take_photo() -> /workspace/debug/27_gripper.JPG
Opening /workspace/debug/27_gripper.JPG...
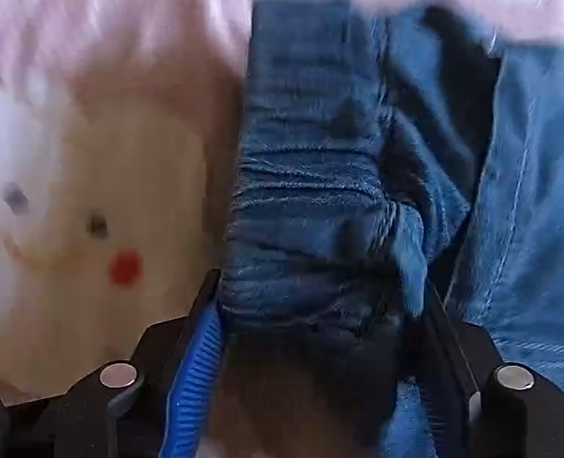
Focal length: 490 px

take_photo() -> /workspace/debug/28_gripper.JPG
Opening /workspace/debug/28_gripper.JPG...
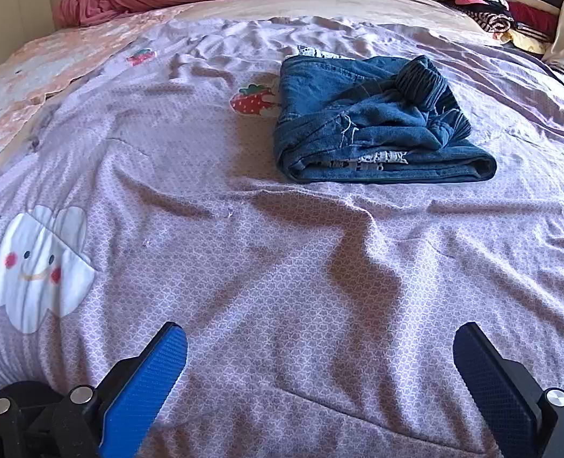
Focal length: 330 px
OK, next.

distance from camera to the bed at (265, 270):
7.6 inches
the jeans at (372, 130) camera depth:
8.5 inches
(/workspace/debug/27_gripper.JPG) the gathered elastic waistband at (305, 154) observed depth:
4.6 inches
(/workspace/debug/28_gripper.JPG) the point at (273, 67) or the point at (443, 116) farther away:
The point at (273, 67)
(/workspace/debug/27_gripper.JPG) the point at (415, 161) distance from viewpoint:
4.4 inches
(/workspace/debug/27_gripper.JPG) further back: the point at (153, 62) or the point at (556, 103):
The point at (153, 62)
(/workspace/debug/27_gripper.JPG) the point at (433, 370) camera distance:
3.5 inches
